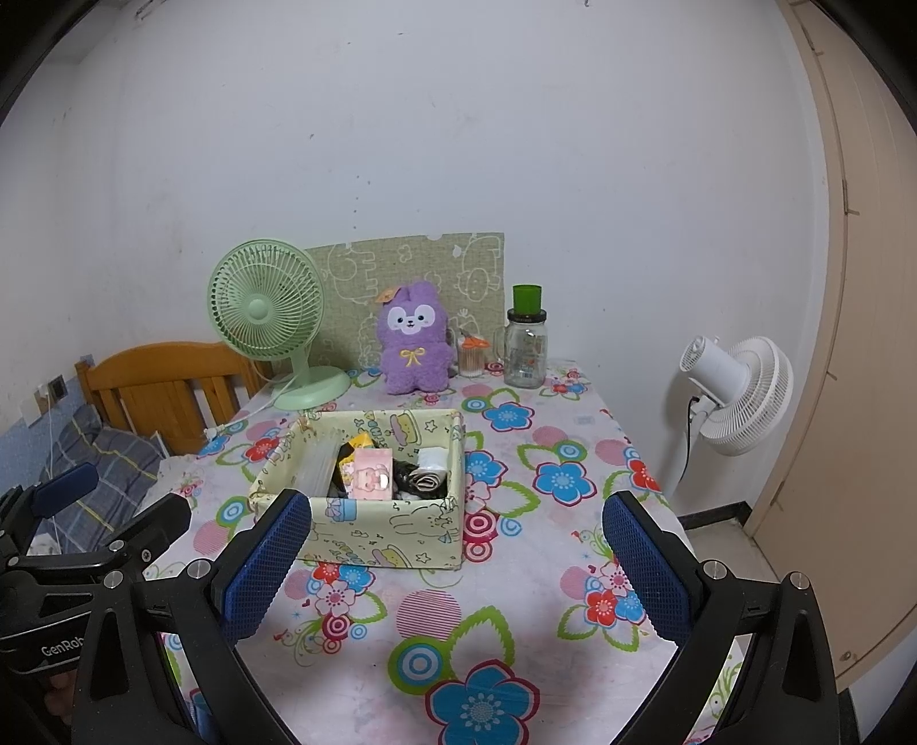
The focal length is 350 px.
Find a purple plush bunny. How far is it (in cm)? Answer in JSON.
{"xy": [414, 342], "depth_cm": 63.4}
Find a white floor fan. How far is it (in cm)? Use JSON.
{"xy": [734, 396], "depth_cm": 58.6}
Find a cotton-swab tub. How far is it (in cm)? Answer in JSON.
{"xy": [473, 356], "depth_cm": 68.7}
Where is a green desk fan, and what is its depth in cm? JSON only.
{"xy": [267, 321], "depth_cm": 50.4}
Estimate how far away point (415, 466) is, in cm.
38.1
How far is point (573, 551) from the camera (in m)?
0.320
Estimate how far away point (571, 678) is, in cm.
19.9
